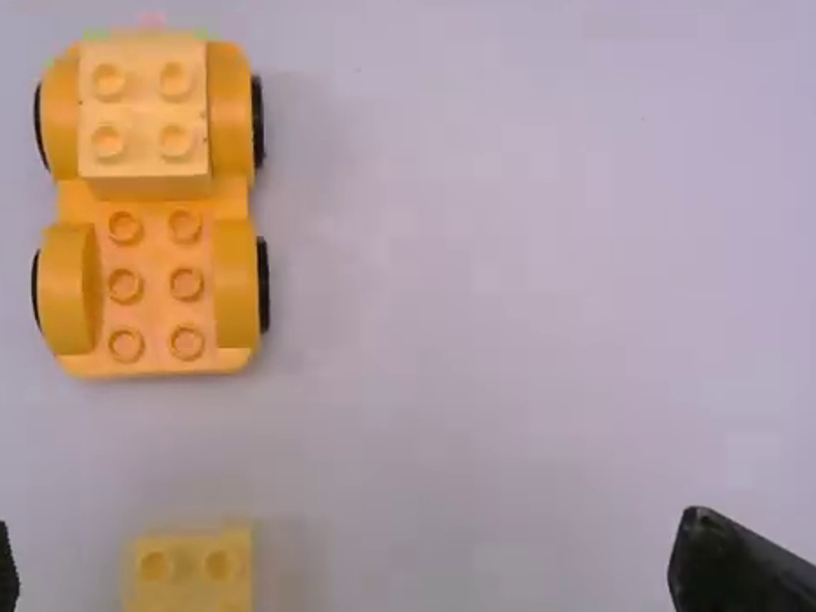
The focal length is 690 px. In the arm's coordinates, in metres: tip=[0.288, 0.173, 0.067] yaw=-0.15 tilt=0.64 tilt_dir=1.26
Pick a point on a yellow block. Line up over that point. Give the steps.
Yellow block: pixel (187, 579)
Going straight down, the gripper lands at: (298, 485)
Gap right in the picture: about -0.029 m
Gap up in the picture: about -0.022 m
Picture right, in the arm's axes = (cos(yaw), sin(yaw)) = (cos(-0.15), sin(-0.15)) = (0.989, -0.149)
Picture up, in the arm's axes = (-sin(yaw), cos(yaw)) = (0.149, 0.989)
Move = gap right * picture right + gap up * picture up = -0.029 * (0.989, -0.149) + (-0.022) * (0.149, 0.989) = (-0.032, -0.017) m
Goal = tip + move = (0.288, 0.173) + (-0.032, -0.017) = (0.256, 0.156) m
Length of the move = sqrt((-0.032)^2 + (-0.017)^2) = 0.036 m
Lined up already (within 0.02 m)? 0.036 >= 0.02, so no
